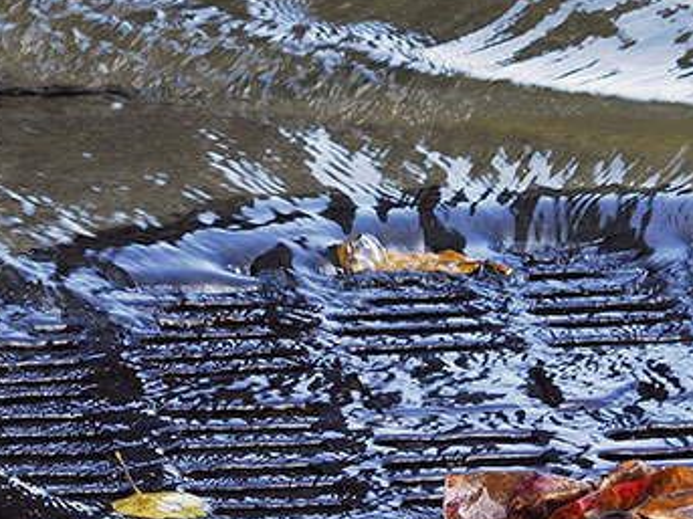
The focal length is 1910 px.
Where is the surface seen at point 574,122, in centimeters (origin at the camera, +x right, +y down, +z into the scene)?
(45, -27, 379)

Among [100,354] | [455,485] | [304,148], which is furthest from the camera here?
[304,148]

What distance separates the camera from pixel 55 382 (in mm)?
2786

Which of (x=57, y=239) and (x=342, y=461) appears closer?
(x=342, y=461)

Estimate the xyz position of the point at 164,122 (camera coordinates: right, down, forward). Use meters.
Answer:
(-0.36, -0.28, 3.91)

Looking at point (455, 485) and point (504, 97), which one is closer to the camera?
point (455, 485)

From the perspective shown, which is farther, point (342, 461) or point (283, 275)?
point (283, 275)

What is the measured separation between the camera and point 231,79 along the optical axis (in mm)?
4133

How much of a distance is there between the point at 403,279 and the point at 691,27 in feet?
4.15

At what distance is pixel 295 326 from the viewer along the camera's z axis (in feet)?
9.80

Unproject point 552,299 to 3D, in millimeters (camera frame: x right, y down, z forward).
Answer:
(332, 65, 3058)

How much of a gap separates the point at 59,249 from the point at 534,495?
1.24m

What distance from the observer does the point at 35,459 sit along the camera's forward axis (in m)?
2.52

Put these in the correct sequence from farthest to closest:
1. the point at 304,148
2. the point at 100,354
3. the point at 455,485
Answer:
the point at 304,148 > the point at 100,354 > the point at 455,485

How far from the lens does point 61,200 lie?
3463 millimetres

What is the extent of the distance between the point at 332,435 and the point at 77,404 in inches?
14.9

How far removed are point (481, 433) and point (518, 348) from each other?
32cm

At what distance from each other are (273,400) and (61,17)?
77.5 inches

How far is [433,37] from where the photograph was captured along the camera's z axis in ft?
14.0

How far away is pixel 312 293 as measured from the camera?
10.3ft

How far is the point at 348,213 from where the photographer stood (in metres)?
3.44

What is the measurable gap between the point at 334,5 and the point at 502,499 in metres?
2.30

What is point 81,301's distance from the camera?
3.09m
